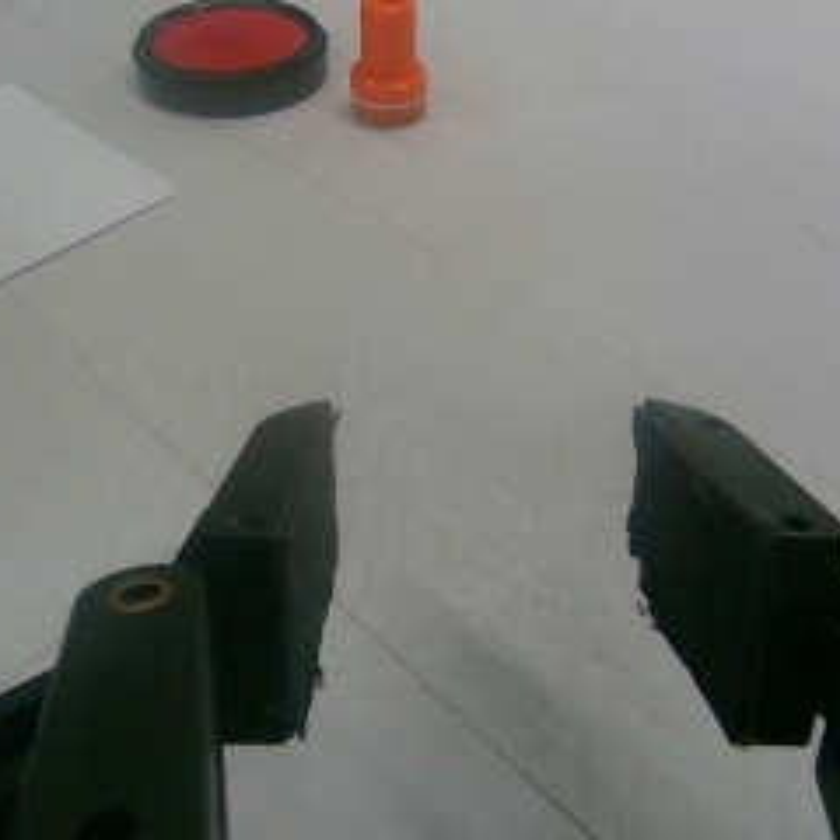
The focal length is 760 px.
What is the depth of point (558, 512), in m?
0.158
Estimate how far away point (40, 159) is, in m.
0.239
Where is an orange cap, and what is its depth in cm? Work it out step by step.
Pixel: (386, 78)
Edge pixels: (355, 63), (421, 63)
Apparent span = 421 - 355 = 66 px
Physical span ~ 2.2 cm
Distance from the camera = focal length * physical span / apparent span = 760 * 2.2 / 66 = 25.3 cm
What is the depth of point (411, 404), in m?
0.176
